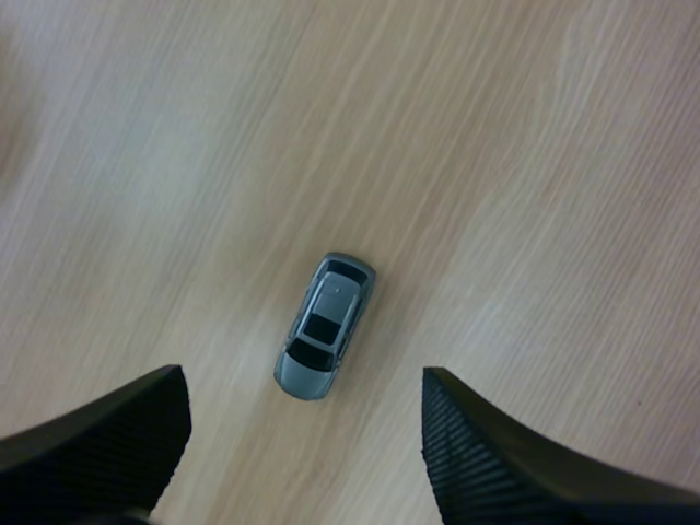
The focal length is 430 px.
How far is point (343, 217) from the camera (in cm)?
19.7
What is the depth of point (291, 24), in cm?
18.8
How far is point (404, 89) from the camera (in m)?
0.19
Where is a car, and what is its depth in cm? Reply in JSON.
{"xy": [334, 305], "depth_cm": 18.3}
